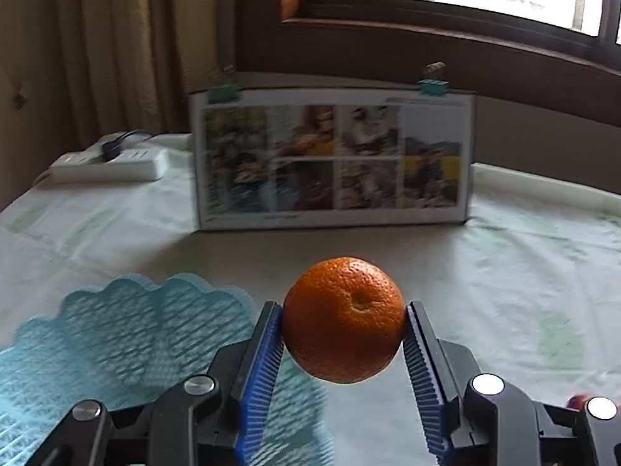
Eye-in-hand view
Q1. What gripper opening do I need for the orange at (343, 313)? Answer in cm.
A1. 3.6 cm

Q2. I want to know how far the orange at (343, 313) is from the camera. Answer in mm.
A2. 106 mm

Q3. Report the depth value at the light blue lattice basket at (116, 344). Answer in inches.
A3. 8.9 in

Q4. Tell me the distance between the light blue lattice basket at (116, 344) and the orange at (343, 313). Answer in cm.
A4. 20.9 cm

